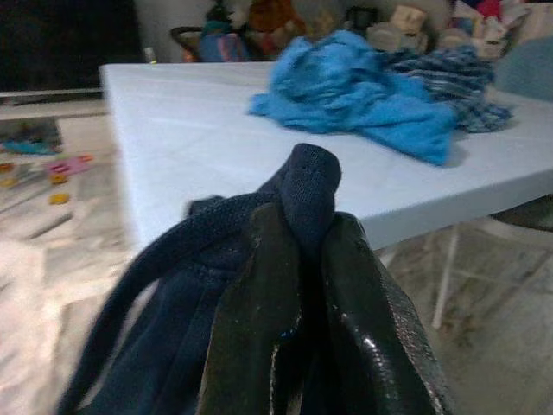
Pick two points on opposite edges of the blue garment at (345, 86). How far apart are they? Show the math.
Actual size ≈ 24.7 cm
Endpoints: (273, 68), (453, 113)
Size in pixels = sqrt((453 - 273)^2 + (113 - 68)^2) = 186 px
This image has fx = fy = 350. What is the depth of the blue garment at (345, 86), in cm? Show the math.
Depth = focal length * actual size / size in pixels = 350 * 24.7 / 186 = 46.5 cm
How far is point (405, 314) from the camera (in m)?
0.062
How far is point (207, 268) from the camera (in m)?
0.105
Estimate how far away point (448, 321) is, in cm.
113.2
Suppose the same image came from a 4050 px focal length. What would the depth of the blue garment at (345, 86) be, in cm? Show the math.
Depth = focal length * actual size / size in pixels = 4050 * 24.7 / 186 = 537.8 cm
